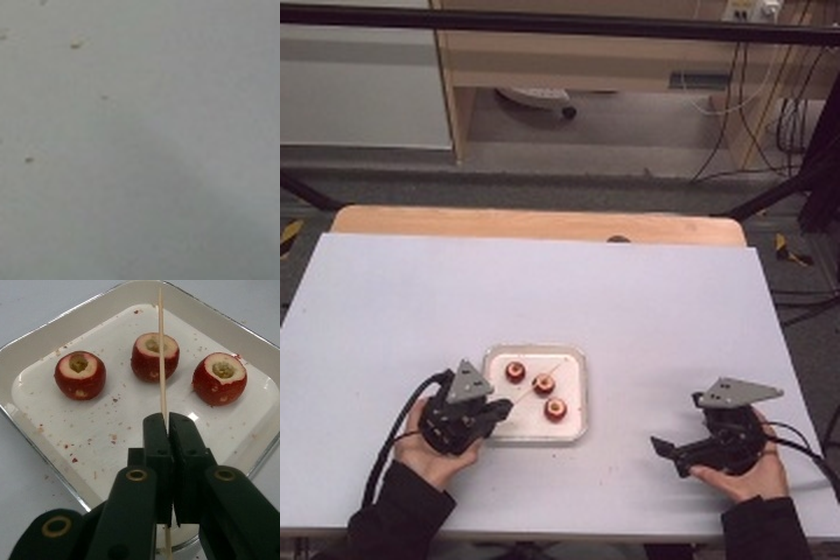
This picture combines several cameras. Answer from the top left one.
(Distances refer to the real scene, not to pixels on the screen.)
need distance point (94, 91) to point (55, 168)
21 mm
Please report the distance between the lens and point (188, 32).
152 mm
Tell me how far into the scene point (154, 123) sits, measured from the camera.
141 mm
From the camera, how far is point (55, 120)?
147 mm
In this image, is point (94, 91) over 200 mm away from the camera? (Y/N)
N
How far off is point (256, 219) from whoever took this picture?
125 mm
Looking at this photo, what's the depth of point (55, 168)?
141 mm
